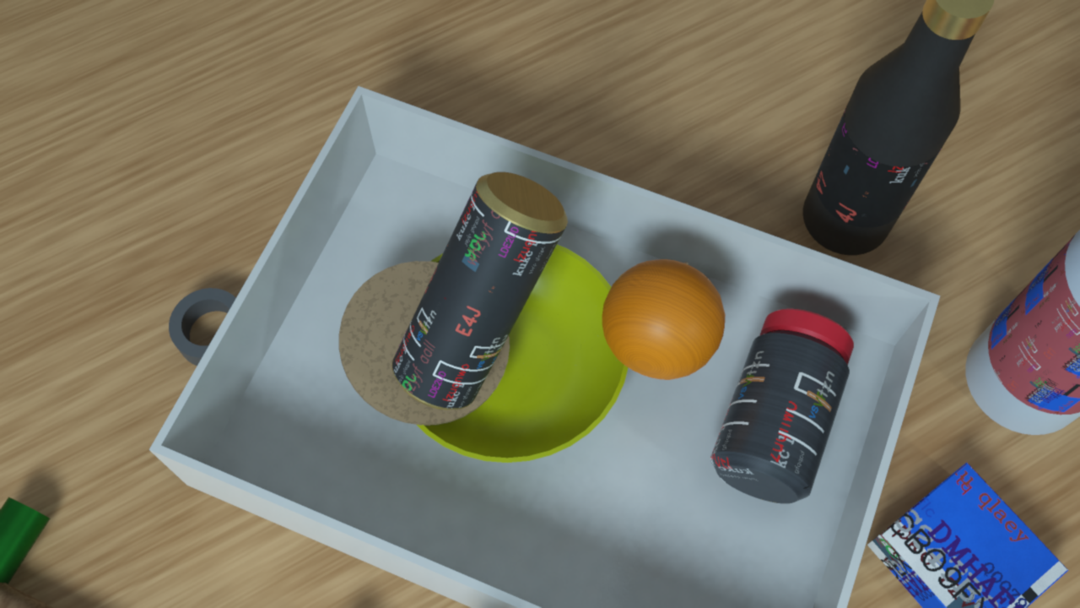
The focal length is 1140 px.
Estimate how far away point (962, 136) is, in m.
0.801
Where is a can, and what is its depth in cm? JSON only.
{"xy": [478, 290], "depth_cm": 60.3}
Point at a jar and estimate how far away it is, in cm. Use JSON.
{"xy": [784, 407], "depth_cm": 65.2}
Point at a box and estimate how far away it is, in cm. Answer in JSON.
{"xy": [967, 549], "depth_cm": 65.4}
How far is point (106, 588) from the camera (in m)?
0.672
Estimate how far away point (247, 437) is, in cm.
70.7
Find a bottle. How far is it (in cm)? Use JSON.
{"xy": [892, 130], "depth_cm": 63.3}
